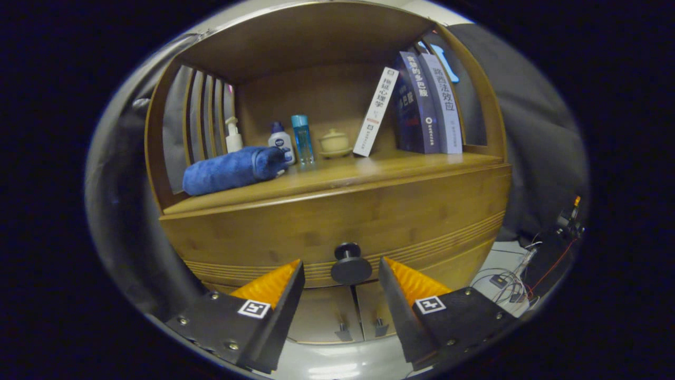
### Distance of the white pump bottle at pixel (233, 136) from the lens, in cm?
35.6 cm.

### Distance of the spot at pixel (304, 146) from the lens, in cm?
40.4 cm.

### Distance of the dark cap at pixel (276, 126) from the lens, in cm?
39.4 cm.

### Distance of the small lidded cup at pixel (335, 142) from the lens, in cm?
38.2 cm.

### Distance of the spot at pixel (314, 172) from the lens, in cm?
24.1 cm.

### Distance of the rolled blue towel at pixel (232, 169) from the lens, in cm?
20.6 cm.

